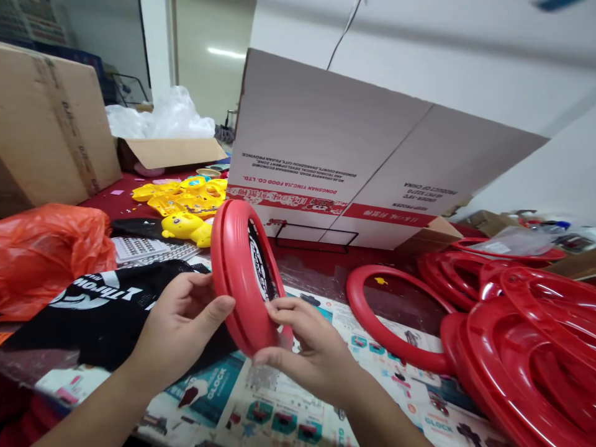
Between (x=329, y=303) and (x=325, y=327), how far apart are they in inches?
11.58

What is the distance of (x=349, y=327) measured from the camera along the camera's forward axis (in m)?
0.421

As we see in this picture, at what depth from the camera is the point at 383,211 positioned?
1.870 feet

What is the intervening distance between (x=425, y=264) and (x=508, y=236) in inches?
18.88

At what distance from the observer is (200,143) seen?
846mm

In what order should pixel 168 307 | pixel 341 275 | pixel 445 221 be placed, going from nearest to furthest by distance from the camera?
pixel 168 307 < pixel 341 275 < pixel 445 221

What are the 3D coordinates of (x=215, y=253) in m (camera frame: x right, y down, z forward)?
(-0.079, 0.038, 0.183)

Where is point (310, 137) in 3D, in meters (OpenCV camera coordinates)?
(0.021, -0.202, 0.361)

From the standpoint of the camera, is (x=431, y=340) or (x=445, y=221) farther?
(x=445, y=221)

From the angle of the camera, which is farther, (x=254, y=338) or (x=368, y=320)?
(x=368, y=320)

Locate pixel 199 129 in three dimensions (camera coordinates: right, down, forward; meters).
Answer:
(-0.452, -0.572, 0.871)

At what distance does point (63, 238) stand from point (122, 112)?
0.754 m

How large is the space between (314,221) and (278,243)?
13.9 cm

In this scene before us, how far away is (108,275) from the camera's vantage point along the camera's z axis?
0.960ft

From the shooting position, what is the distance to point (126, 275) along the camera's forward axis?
31.4 centimetres

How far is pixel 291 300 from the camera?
0.217 m

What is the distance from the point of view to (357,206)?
54.0 cm

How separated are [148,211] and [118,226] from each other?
0.137 m

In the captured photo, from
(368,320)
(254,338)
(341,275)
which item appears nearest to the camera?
(254,338)

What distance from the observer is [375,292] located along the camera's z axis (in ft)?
1.784

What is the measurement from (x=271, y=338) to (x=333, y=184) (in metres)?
0.396

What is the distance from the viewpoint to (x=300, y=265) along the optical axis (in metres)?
0.539

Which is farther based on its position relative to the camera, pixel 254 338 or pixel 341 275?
pixel 341 275
